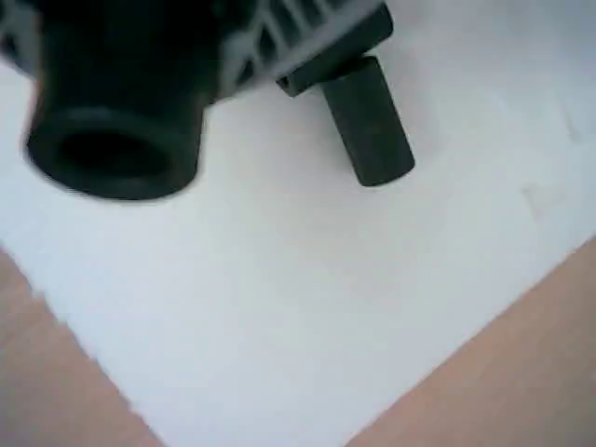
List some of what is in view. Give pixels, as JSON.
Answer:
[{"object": "black sleeve", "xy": [112, 140]}]

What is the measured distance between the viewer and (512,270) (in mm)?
227
